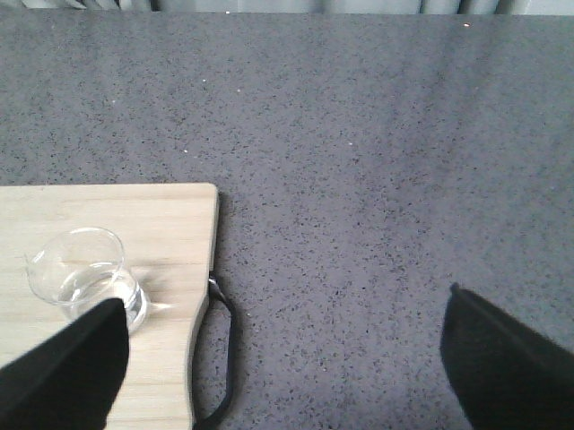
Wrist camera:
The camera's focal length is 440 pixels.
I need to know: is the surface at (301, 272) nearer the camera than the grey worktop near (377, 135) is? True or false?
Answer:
True.
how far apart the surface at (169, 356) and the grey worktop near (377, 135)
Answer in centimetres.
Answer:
About 27.2 cm.
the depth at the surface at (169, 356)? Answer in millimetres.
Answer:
About 265 mm.
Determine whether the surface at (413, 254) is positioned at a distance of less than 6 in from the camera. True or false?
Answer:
False.
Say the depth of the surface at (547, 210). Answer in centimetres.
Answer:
About 36.3 cm.
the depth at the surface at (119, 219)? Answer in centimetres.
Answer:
About 33.4 cm.
